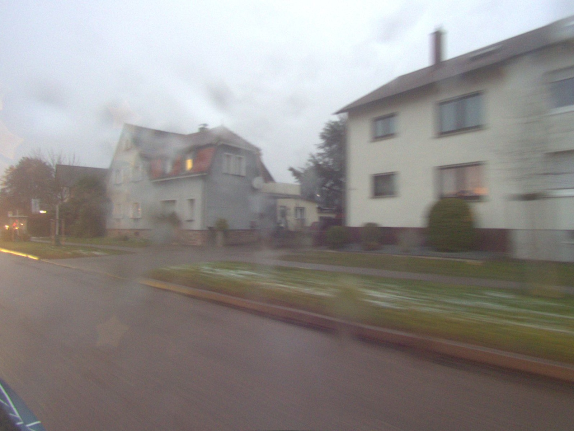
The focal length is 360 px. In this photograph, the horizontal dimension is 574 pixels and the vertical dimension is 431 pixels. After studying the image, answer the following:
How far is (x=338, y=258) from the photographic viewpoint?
13971 mm

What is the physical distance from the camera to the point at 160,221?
2645 cm

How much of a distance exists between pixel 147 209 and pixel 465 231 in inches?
890

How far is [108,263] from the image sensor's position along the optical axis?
46.2 feet

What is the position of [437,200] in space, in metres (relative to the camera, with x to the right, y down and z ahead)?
(6.48, -0.60, 15.36)

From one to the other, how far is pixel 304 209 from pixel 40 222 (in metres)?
31.6

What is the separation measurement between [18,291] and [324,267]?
27.0 ft

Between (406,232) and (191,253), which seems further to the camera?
(191,253)

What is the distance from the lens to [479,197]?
1403cm

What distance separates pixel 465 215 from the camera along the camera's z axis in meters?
12.6

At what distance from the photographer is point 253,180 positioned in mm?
26184

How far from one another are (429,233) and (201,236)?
1454 cm

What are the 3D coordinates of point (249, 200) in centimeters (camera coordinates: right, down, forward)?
(-275, -107, 2597)

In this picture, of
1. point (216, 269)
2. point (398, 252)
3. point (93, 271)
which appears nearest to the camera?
point (216, 269)

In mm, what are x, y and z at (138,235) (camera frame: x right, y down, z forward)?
(-11809, 1502, 28477)

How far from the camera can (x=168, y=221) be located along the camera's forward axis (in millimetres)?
24433

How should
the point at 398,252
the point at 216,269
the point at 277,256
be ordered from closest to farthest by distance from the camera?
1. the point at 216,269
2. the point at 398,252
3. the point at 277,256

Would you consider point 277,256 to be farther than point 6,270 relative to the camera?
Yes

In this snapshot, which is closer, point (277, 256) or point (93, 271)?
point (93, 271)

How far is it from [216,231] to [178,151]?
634 cm

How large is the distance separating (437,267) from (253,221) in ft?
54.6

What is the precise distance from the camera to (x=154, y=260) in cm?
1492

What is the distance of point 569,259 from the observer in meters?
11.7
